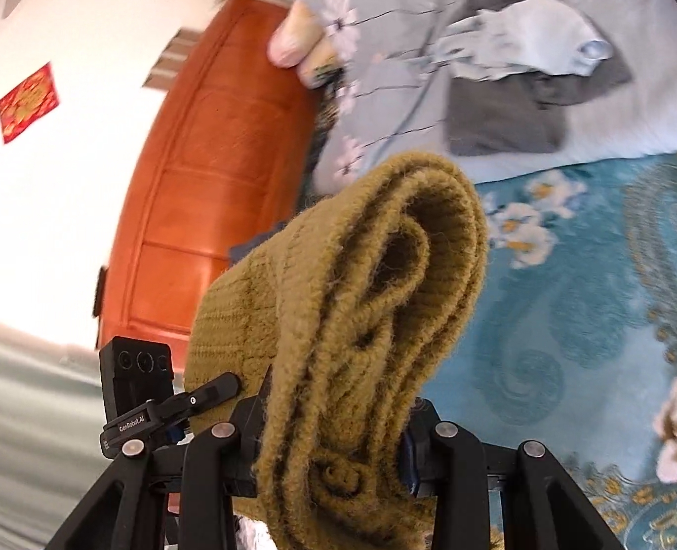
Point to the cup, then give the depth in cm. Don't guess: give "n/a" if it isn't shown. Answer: n/a
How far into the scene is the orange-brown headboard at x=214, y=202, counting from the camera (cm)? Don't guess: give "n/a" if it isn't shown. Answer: Approximately 96.0cm
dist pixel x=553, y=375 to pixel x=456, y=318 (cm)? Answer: Approximately 32.8cm
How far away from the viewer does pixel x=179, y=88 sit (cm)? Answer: Approximately 88.1cm
